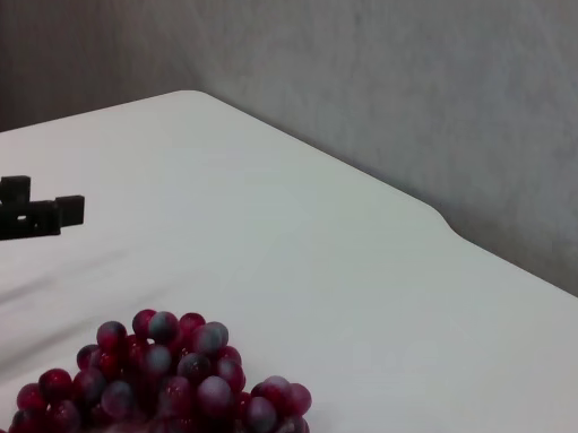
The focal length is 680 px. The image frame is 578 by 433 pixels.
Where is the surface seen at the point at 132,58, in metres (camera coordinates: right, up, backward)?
(-0.237, 0.240, -1.038)

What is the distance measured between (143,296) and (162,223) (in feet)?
0.365

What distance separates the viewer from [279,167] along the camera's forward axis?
0.737 metres

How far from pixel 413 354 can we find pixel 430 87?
0.270 m

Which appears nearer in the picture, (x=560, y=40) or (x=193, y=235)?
(x=560, y=40)

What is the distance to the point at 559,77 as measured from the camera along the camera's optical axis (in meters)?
0.544

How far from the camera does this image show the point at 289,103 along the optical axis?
2.640 ft

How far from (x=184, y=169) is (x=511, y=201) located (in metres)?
0.329

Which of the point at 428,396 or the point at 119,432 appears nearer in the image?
the point at 119,432

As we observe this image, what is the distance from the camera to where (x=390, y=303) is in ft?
1.784

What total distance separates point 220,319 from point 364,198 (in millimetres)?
237

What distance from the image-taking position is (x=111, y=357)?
0.414 metres

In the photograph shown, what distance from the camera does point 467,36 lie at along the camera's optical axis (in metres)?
0.594

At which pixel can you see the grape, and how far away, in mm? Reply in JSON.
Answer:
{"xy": [151, 399], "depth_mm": 408}

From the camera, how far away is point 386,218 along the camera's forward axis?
2.151ft

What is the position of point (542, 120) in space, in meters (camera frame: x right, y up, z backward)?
(0.209, 0.080, -0.569)

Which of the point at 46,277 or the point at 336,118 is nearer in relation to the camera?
the point at 46,277

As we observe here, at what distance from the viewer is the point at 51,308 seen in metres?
0.513
